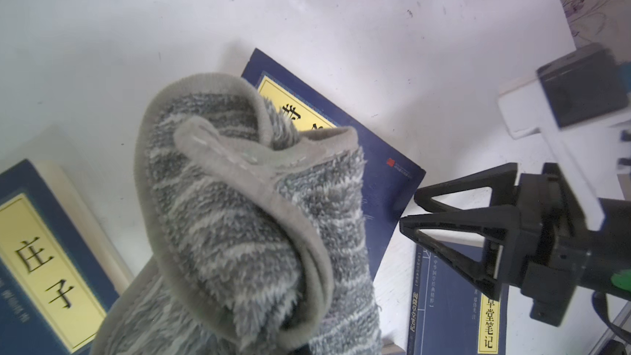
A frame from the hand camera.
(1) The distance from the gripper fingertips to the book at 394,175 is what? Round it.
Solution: ~7 in
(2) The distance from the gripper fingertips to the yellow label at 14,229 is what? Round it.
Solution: ~6 in
